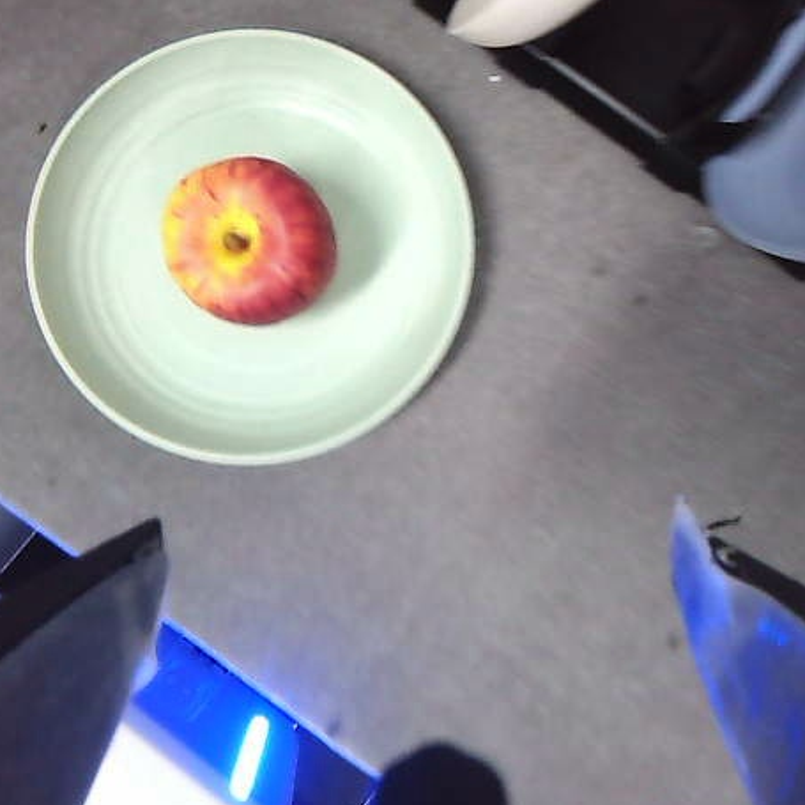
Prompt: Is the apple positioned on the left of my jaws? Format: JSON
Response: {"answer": true}

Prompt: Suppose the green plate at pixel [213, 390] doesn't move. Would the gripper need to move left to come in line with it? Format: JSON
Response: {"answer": true}

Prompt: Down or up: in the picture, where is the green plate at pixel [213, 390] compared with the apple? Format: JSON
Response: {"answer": "down"}

